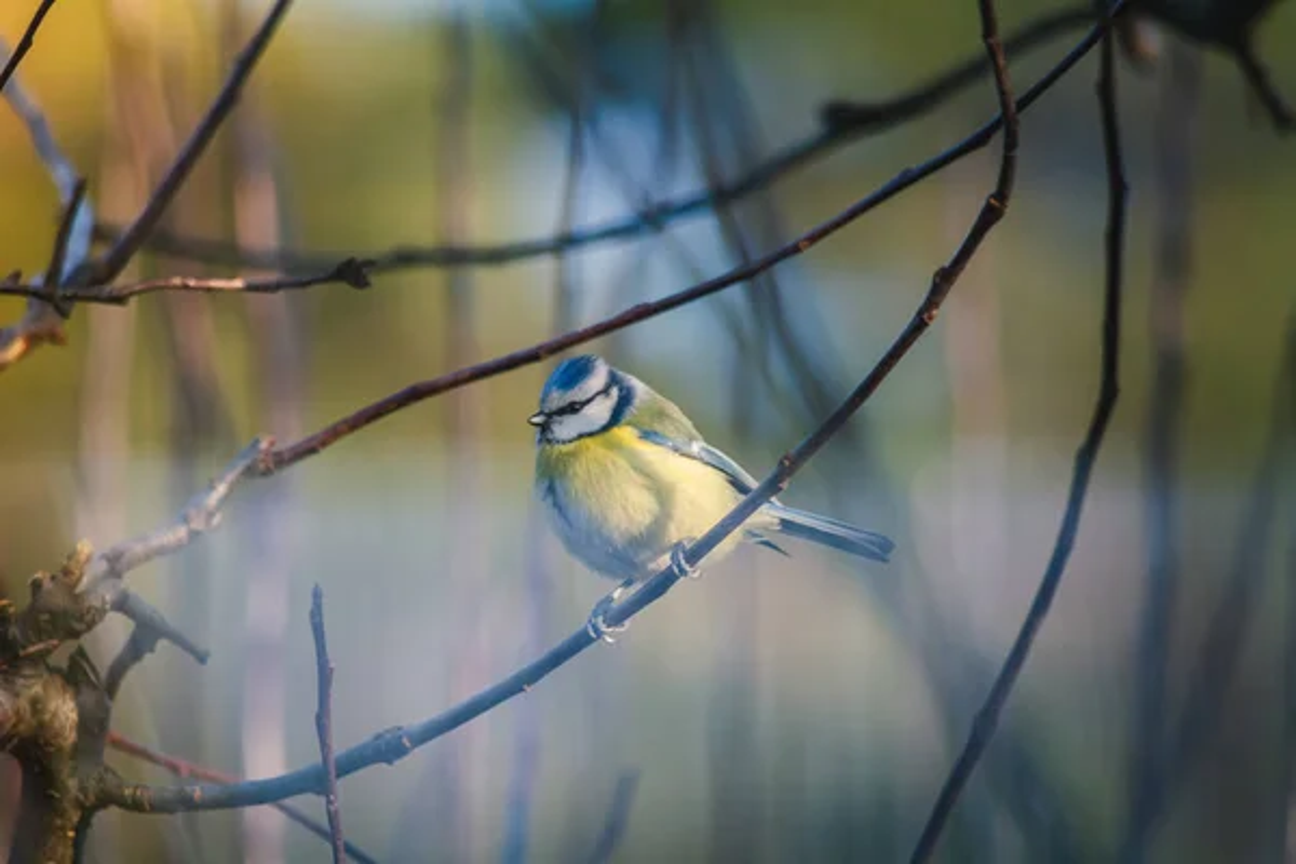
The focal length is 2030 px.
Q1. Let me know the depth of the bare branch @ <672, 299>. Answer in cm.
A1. I'd estimate 54.4 cm.

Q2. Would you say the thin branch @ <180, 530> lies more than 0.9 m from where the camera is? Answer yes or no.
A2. No

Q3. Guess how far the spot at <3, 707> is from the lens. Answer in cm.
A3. It's 54.1 cm away.

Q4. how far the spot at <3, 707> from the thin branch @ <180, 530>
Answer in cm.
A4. Close to 7.7 cm.

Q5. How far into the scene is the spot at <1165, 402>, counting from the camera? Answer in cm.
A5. Depth: 71.2 cm.

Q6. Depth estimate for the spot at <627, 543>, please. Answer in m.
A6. Estimated at 0.865 m.

